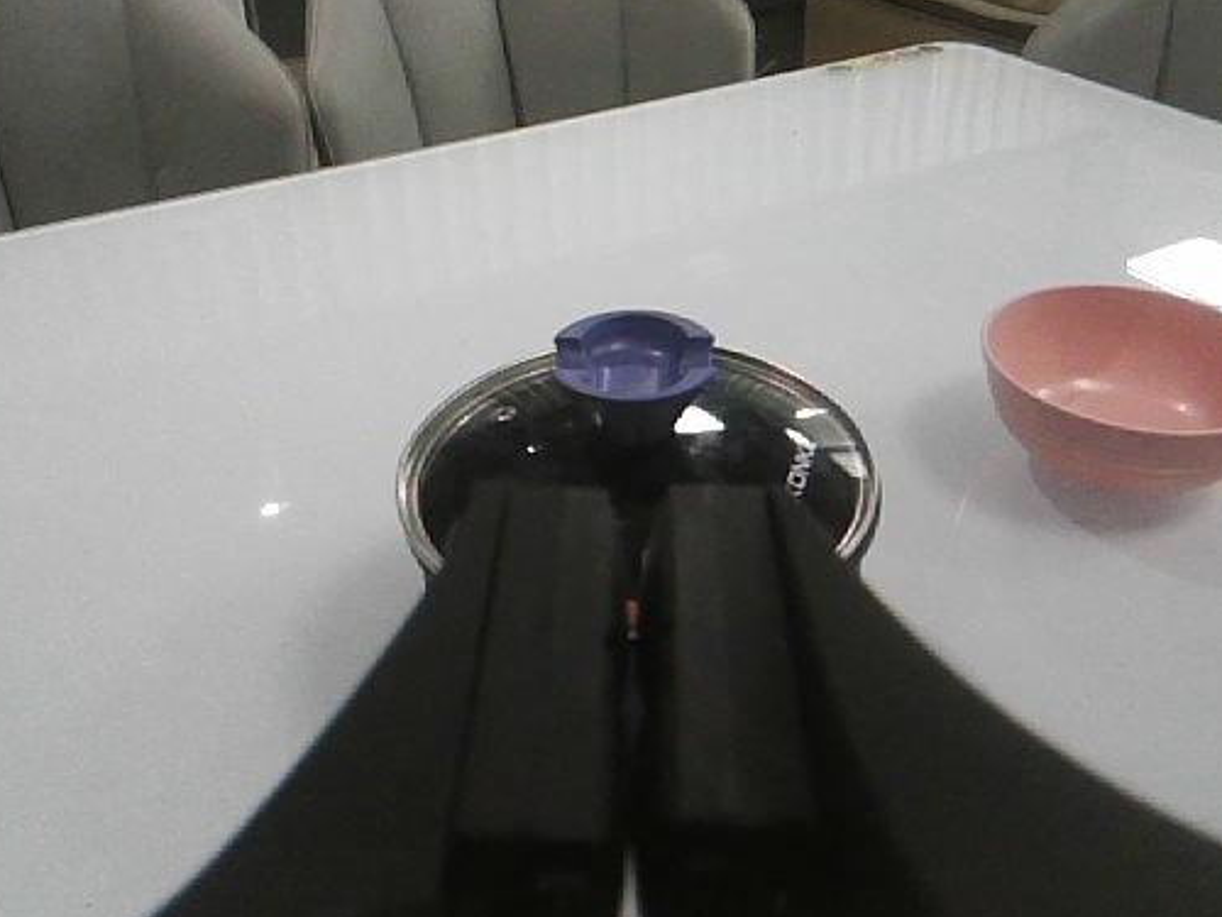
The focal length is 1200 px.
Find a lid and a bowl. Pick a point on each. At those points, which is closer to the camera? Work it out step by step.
Lid: at (639, 409), depth: about 39.1 cm
Bowl: at (1132, 390), depth: about 60.7 cm
Comparison: 39.1 < 60.7
Closer: lid
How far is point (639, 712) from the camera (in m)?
0.093
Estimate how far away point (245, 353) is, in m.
0.692
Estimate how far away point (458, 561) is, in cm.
10.1
